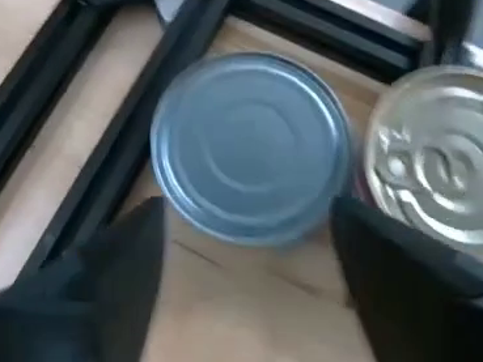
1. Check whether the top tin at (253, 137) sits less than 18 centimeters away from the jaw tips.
yes
